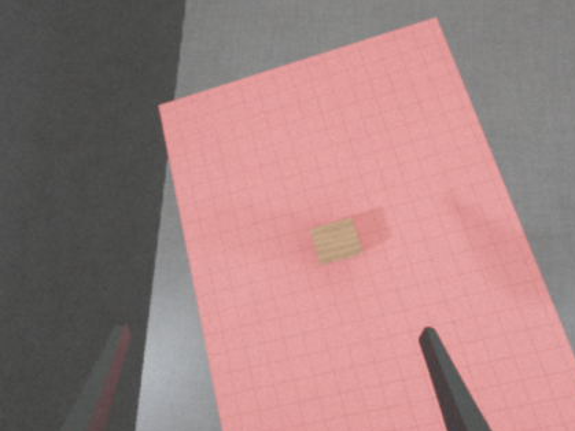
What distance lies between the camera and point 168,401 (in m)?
0.377

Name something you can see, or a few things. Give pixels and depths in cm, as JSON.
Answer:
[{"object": "block", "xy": [336, 240], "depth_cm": 33.3}]

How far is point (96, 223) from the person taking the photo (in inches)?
30.48

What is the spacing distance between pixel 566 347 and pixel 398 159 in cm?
23.1

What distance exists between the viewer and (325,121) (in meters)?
0.409

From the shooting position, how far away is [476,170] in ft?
1.262

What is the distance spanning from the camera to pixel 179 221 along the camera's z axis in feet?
1.335

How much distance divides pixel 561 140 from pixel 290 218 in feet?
0.936

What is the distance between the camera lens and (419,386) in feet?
1.173

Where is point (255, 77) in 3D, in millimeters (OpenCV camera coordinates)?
(-38, -165, 426)

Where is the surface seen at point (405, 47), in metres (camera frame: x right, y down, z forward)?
(0.133, -0.191, 0.414)

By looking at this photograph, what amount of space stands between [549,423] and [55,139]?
2.618 ft

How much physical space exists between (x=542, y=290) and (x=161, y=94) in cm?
102.6

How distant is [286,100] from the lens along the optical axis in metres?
0.418

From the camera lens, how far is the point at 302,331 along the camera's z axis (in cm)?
37.5
